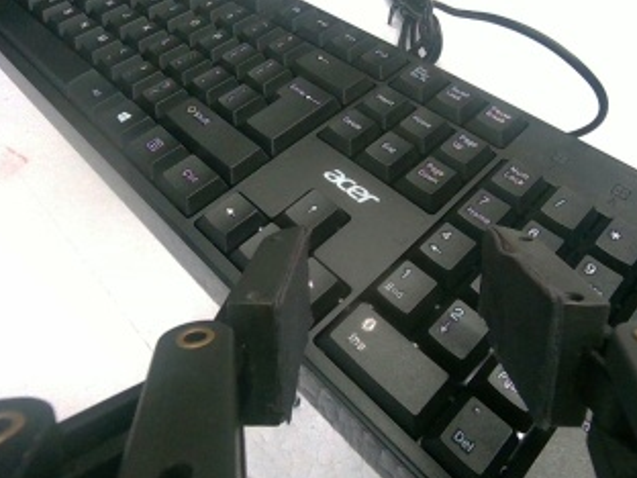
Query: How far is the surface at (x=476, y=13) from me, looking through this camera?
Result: 175 millimeters
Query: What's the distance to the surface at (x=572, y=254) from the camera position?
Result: 132 millimeters
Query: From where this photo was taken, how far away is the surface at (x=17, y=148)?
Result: 208 millimeters
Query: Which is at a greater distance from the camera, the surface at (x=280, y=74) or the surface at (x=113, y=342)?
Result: The surface at (x=280, y=74)
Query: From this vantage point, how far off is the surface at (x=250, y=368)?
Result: 74 millimeters
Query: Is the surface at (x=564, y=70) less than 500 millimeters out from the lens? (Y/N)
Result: Y
